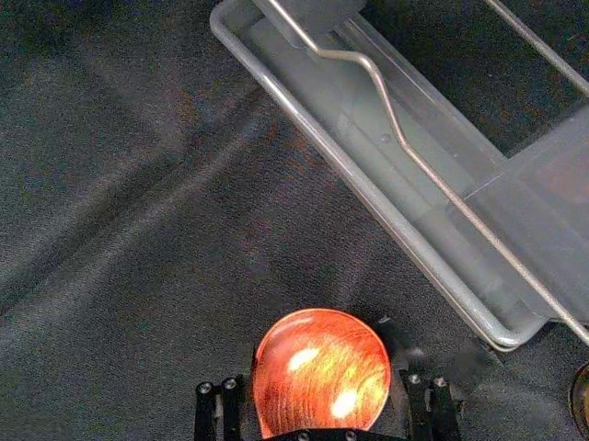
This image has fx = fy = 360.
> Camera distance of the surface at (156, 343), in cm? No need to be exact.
Close to 19 cm.
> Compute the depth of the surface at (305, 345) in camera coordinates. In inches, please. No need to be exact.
That's 7 in.
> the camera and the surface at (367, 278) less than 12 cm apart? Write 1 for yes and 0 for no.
0
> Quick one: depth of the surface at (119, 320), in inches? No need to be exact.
Looks like 8 in.
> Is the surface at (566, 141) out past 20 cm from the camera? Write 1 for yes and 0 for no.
0
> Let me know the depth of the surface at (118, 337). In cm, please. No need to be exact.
Close to 19 cm.
